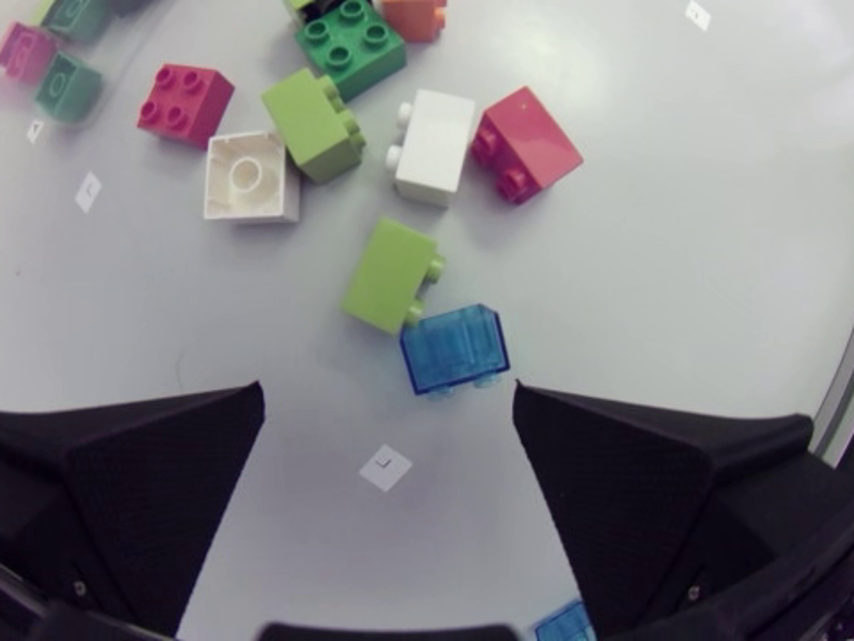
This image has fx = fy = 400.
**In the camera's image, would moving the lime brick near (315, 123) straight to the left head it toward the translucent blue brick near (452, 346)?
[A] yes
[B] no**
[B]

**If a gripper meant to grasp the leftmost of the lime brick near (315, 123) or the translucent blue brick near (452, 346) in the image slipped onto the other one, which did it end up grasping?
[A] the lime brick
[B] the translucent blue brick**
[B]

